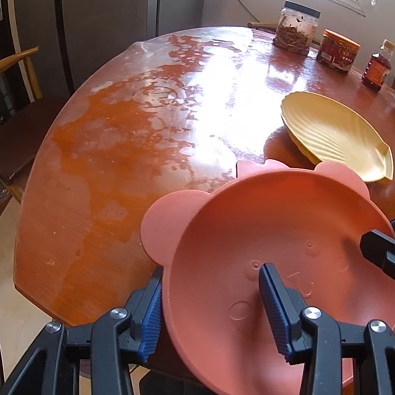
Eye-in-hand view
Measured point to point, the counter at (129, 143) and the pink bear-eared plate at (279, 233) are 14.5cm apart.
Of the counter at (129, 143) and the pink bear-eared plate at (279, 233), the one in front from the camera's view is the pink bear-eared plate.
From the viewpoint of this photo, the point at (283, 313) is 7.5cm away.
Of the point at (122, 81) and the point at (56, 160), the one sitting further away is the point at (122, 81).
Looking through the camera, the point at (165, 271) is about 10.3cm away.
